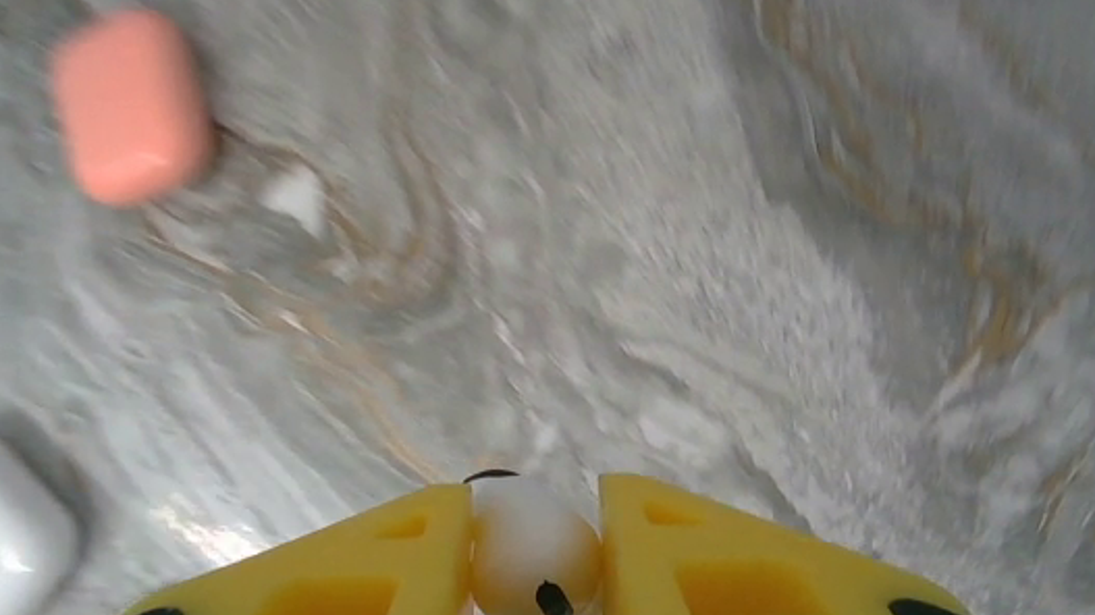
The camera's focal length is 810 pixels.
Measure the width of the pink case @ (131, 109) from the image. Give it in centimetres. Return JSON.
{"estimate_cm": 4.5}
how far away is the marble table @ (794, 127) from the camera in this shot
Give it in centimetres. Return JSON.
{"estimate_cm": 22.1}
